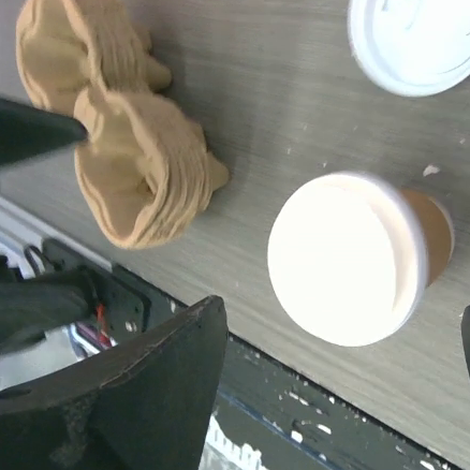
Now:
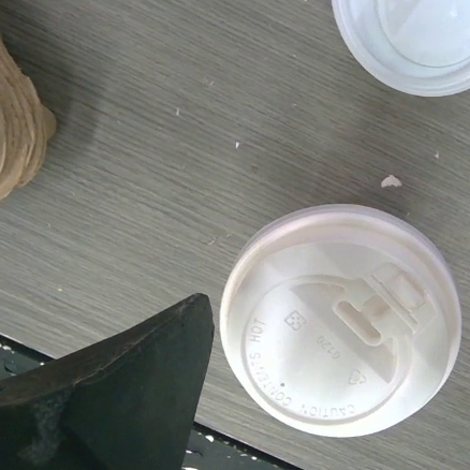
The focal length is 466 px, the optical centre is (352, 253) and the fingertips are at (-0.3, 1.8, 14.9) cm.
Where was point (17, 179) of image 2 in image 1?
[197, 203]
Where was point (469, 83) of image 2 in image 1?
[463, 75]
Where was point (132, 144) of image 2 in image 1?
[266, 178]
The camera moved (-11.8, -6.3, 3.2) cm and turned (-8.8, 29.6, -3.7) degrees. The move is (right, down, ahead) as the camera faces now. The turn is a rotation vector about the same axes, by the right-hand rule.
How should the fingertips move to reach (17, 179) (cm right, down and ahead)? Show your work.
Same point in image 1: (197, 203)
Lens distortion: small
Corrected for the turn = (197, 203) rotated by (8.8, -29.6, 3.7) degrees = (-173, 64)
Parallax in x = -173 - 17 = -190 px
Pixels from centre = -173 - 352 = -525 px
Depth = (focal length * move right - pixels from centre * move ahead) / parallax = (466 * (-11.8) - (-525) * 3.2) / (-190) = (-5498.8 - (-1680)) / (-190) = -3818.8 / (-190) = 20.1 cm
Right of the camera ~ -14.7 cm
Down from the camera ~ -3.2 cm
Offset = (right, down, depth) - fingertips = (-14.7, -3.2, 20.1) - (-0.3, 1.8, 14.9) = (-14.4, -5.0, 5.2) cm
If I closed now, would that point be between the fingertips? no
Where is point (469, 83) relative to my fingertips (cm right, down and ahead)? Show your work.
Same point in image 1: (463, 75)
Lens distortion: small
Corrected for the turn = (463, 75) rotated by (8.8, -29.6, 3.7) degrees = (230, -15)
Parallax in x = 230 - 469 = -239 px
Pixels from centre = 230 - 352 = -122 px
Depth = (focal length * move right - pixels from centre * move ahead) / parallax = (466 * (-11.8) - (-122) * 3.2) / (-239) = (-5498.8 - (-390.4)) / (-239) = -5108.4 / (-239) = 21.4 cm
Right of the camera = (x - centre x) * depth / focal length = (469 - 352) * 21.4 / 466 = 5.4 cm
Down from the camera = (y - centre y) * depth / focal length = (83 - 253) * 21.4 / 466 = -7.8 cm
Offset = (right, down, depth) - fingertips = (5.4, -7.8, 21.4) - (-0.3, 1.8, 14.9) = (5.7, -9.6, 6.5) cm
If I closed now, would that point be between the fingertips? no
